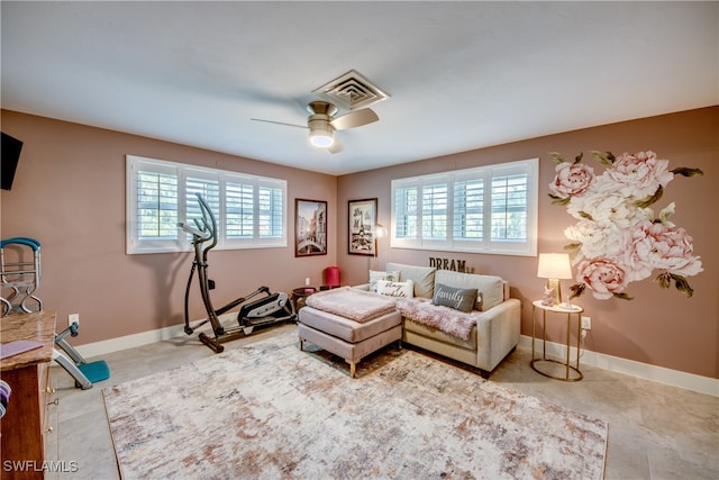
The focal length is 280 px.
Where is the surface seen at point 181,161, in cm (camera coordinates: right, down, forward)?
(-239, -106, 373)

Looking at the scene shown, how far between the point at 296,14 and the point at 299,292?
395cm

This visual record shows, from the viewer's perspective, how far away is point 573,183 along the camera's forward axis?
2.91 meters

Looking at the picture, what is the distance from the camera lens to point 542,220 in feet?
10.8

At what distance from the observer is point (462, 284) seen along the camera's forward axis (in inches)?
139

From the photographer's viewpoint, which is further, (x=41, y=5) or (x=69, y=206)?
(x=69, y=206)

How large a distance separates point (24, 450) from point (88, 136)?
10.2 ft

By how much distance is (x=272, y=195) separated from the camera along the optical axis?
4723mm

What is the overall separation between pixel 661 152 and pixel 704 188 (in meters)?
0.46

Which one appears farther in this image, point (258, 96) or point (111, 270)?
point (111, 270)

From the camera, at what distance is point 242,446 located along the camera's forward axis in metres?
1.88

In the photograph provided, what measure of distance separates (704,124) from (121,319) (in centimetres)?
631

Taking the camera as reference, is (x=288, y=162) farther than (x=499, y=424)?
Yes

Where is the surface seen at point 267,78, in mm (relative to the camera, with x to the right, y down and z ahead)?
(-684, -1209, 2078)

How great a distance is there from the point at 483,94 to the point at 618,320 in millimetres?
2688

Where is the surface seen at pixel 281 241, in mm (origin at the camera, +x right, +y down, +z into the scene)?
(-1362, 20, 4852)

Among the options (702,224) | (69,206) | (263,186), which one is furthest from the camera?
(263,186)

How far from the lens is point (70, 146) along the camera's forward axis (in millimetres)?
2977

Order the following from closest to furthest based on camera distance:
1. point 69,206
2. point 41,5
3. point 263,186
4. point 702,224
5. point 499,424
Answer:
point 41,5 < point 499,424 < point 702,224 < point 69,206 < point 263,186

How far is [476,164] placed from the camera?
385 cm

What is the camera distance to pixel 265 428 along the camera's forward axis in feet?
6.73

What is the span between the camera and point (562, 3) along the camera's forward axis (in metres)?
1.41

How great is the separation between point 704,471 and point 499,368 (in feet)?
4.66
